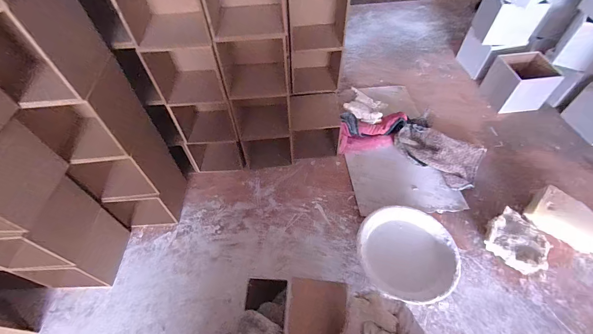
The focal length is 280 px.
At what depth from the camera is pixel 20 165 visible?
35.5 cm

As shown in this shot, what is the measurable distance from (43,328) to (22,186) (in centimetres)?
30.2

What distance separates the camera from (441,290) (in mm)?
464

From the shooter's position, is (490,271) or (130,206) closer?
(490,271)

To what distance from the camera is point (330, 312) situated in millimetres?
370

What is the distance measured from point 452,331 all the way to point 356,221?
9.56 inches

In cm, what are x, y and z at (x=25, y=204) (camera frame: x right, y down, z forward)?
(-35.0, 4.8, 36.6)

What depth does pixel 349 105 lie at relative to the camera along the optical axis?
0.72 metres

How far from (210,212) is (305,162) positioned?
0.818 ft

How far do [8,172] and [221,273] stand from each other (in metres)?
0.35

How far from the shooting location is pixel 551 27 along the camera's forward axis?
2.459 ft

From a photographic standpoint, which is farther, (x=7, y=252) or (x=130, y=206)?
(x=130, y=206)

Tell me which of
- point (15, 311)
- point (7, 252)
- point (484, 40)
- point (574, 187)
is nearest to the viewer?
point (7, 252)

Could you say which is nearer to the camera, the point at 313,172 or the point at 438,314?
the point at 438,314

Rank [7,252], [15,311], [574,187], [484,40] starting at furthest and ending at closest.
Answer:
[484,40], [574,187], [15,311], [7,252]

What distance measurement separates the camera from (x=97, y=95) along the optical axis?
38.3 cm

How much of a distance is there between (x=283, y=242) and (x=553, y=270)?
19.94 inches

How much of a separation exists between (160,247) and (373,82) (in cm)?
71.6

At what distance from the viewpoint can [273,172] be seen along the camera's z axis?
68.2 centimetres

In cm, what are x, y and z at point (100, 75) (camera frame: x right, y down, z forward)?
(-26.5, -12.4, 38.2)

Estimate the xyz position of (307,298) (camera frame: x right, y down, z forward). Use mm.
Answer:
(14, 169, 364)

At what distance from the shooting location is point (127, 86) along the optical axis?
0.44 metres

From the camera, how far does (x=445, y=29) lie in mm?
1013
